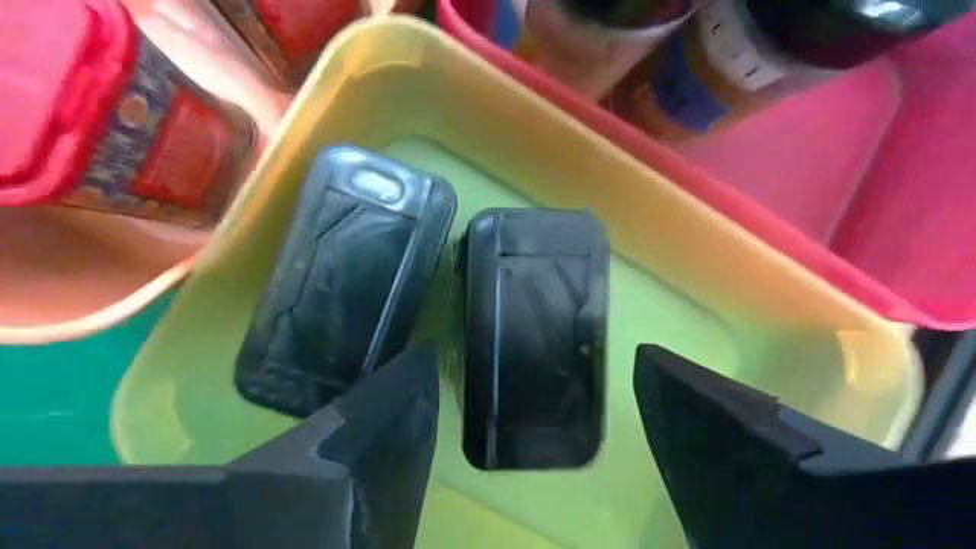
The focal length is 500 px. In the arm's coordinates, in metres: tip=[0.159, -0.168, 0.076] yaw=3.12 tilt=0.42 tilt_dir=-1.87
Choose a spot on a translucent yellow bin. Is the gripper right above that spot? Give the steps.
Translucent yellow bin: pixel (275, 182)
Spot straight below the gripper: (544, 360)
Gap right in the image ~ -0.062 m
Gap up in the image ~ 0.042 m
Image right, in the arm's axes = (cos(yaw), sin(yaw)) = (cos(3.12), sin(3.12)) = (-1.000, 0.022)
Image up, in the arm's axes = (-sin(yaw), cos(yaw)) = (-0.022, -1.000)
Move = gap right * image right + gap up * image up = -0.062 * (-1.000, 0.022) + 0.042 * (-0.022, -1.000) = (0.061, -0.043) m
Goal = tip + move = (0.159, -0.168) + (0.061, -0.043) = (0.220, -0.211) m
Length of the move = sqrt(0.061**2 + (-0.043)**2) = 0.075 m
Lined up (within 0.02 m)? 0.075 >= 0.02, so no
